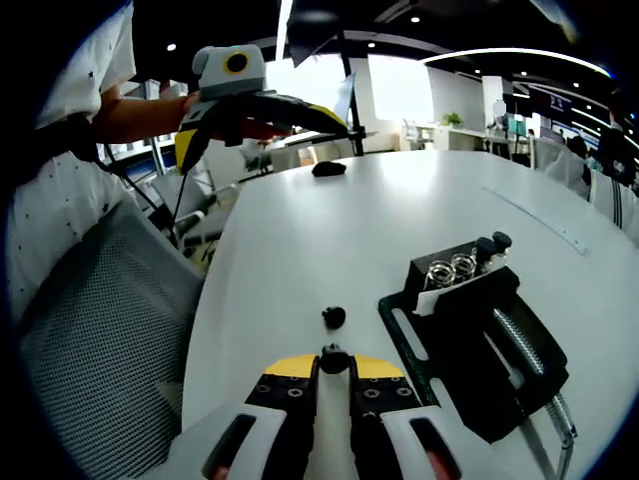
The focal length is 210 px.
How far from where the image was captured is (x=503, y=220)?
26.4 centimetres

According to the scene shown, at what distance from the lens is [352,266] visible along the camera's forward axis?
0.230 meters

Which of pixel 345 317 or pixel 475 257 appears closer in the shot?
pixel 475 257

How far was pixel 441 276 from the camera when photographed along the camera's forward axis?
0.432 ft

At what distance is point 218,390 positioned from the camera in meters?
0.128

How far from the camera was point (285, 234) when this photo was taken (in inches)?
12.28

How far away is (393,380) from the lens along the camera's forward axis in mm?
78

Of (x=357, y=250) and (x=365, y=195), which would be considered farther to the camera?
(x=365, y=195)

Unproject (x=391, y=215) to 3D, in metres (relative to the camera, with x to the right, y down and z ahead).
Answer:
(0.097, -0.061, 0.315)

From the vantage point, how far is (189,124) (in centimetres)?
13.9

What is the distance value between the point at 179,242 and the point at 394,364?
159.4 cm

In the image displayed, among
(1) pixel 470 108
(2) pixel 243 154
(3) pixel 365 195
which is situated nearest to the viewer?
(3) pixel 365 195

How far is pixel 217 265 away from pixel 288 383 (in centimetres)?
24.5

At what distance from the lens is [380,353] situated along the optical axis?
5.68 inches

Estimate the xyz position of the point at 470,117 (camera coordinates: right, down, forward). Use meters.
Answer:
(3.875, -3.756, 3.920)

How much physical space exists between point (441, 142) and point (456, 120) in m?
0.758

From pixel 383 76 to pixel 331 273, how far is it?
5187 millimetres

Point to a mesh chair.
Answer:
(101, 331)
